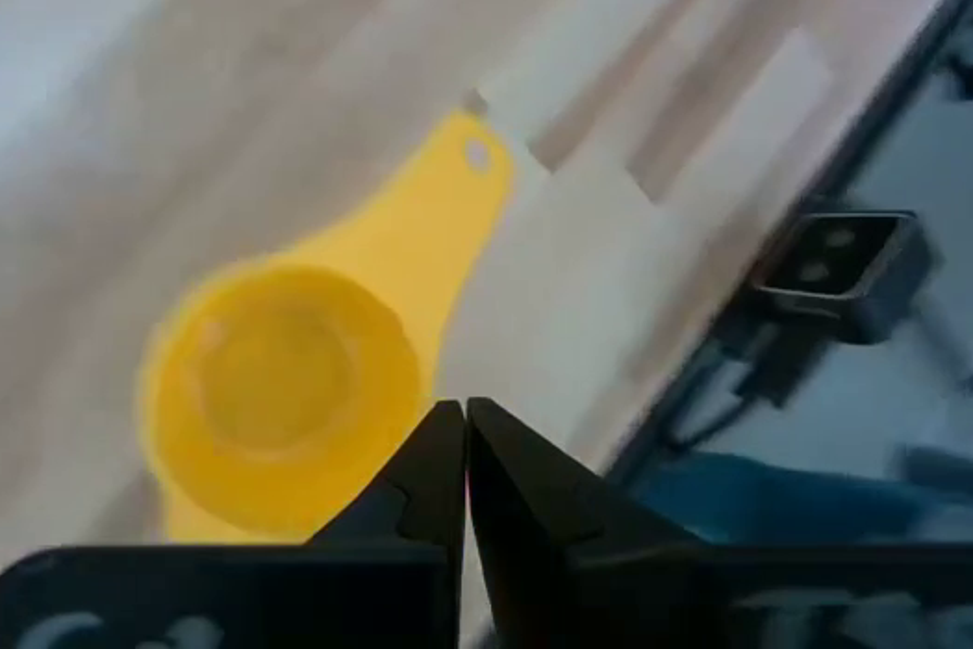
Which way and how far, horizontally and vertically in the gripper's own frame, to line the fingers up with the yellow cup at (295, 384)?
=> 48 mm left, 33 mm down
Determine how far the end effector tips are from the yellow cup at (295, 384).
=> 102 mm
